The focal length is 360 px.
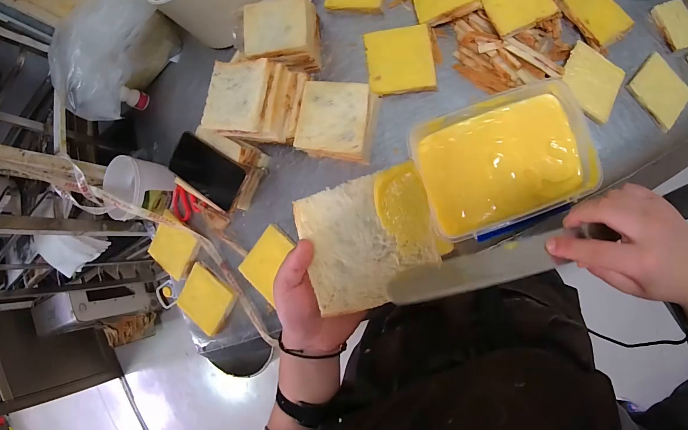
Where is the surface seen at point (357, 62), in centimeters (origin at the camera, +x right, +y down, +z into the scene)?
(2.2, -26.9, 60.0)

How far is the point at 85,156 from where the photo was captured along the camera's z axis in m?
0.66

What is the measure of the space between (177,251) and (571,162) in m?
0.70

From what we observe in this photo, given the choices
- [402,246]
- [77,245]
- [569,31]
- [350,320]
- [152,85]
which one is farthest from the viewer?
[152,85]

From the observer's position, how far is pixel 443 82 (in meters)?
0.55

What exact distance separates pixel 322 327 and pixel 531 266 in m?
0.19

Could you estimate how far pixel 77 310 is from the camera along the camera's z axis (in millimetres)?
1098

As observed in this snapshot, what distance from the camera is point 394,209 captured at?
0.931 feet

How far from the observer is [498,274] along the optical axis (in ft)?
0.85

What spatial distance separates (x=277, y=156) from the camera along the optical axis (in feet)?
2.06

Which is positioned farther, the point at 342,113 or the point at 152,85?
the point at 152,85

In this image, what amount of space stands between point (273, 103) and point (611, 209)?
1.470 ft

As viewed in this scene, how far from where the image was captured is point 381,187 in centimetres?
28.4

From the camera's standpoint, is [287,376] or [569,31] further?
[569,31]

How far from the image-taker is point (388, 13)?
572 mm

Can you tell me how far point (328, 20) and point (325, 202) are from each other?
47.1 cm

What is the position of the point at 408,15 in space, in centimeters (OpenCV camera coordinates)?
(11.0, -34.7, 55.6)

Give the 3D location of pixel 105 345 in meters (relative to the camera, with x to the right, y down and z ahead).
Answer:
(-1.360, 0.757, 1.635)

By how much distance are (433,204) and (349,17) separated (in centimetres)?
38.5

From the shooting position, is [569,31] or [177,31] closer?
[569,31]

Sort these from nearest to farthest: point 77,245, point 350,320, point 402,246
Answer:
1. point 402,246
2. point 350,320
3. point 77,245

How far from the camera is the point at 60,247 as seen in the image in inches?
24.25

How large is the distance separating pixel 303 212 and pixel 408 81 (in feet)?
1.08
